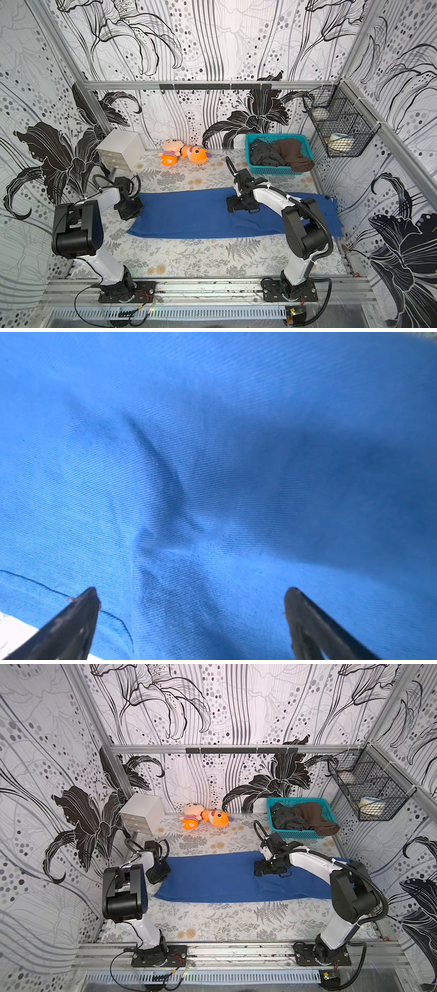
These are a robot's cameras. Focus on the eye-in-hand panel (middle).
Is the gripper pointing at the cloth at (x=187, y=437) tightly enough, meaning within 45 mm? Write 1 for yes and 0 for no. 0
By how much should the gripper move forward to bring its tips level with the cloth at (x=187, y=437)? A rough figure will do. 57 mm
